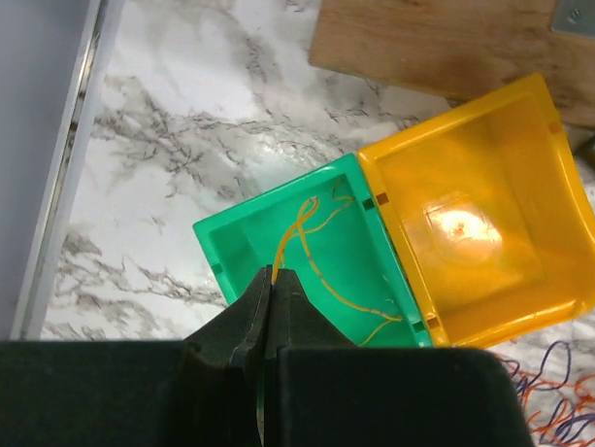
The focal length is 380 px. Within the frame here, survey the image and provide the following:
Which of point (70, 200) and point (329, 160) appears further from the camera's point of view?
point (70, 200)

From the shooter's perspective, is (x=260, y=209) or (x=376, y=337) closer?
(x=260, y=209)

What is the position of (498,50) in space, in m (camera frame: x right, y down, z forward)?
(0.152, -0.131, 0.288)

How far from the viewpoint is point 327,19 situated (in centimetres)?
30.0

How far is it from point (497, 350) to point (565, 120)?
0.636 ft

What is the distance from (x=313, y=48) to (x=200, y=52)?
0.326 feet

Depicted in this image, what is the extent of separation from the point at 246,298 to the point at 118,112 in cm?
30.4

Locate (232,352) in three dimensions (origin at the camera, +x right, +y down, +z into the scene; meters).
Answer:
(-0.012, 0.023, 0.068)

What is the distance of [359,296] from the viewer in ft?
1.089

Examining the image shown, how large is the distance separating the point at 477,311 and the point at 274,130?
0.740 ft

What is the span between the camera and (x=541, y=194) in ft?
0.875

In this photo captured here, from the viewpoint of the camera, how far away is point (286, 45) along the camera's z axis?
31.9 centimetres

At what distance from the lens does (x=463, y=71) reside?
29.3cm

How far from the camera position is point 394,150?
0.240 meters

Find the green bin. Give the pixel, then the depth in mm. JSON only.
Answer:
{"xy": [263, 235], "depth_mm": 334}

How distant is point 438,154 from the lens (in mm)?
310

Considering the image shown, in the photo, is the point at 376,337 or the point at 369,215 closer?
the point at 369,215

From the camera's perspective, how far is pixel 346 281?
13.07 inches

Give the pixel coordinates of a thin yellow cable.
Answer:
(290, 230)
